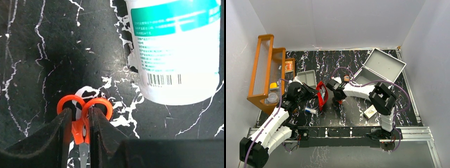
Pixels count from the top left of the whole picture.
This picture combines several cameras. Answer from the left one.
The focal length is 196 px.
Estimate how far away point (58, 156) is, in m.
0.089
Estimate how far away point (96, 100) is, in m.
0.149
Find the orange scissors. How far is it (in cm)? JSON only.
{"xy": [101, 101], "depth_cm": 14.9}
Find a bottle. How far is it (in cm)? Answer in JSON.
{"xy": [177, 33], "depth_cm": 8.8}
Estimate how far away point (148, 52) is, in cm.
9.9
